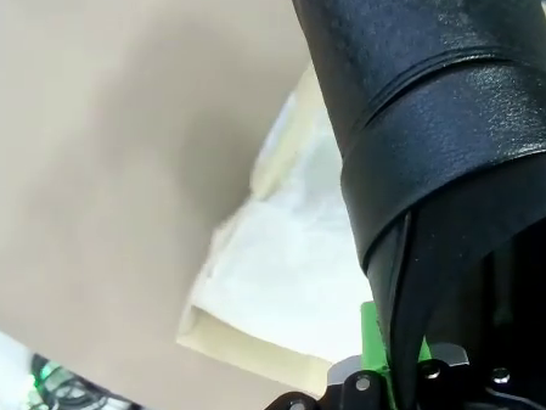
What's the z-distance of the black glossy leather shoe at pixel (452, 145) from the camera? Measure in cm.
8.2 cm
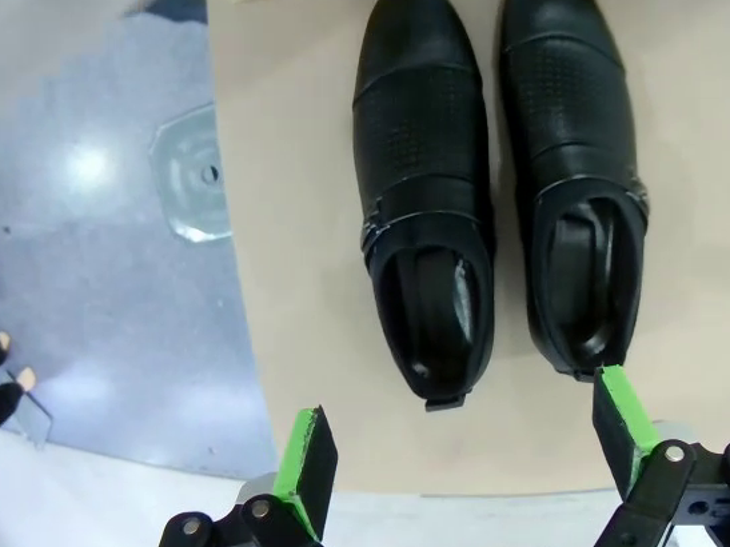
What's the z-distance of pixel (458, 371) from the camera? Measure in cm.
28.3 cm
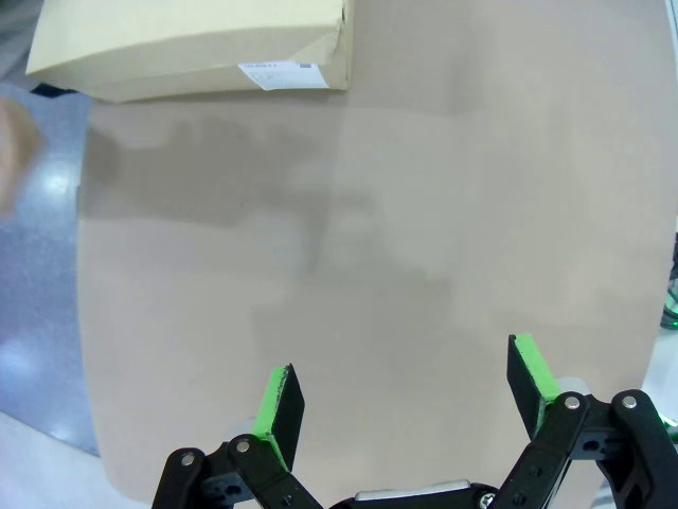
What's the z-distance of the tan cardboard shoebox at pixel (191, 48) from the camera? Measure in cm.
18.5 cm
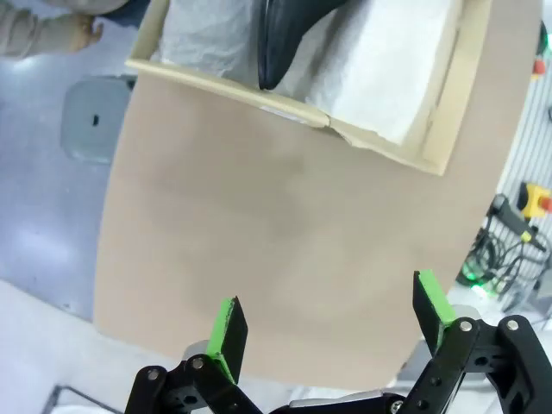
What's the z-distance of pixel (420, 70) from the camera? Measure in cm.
34.9 cm
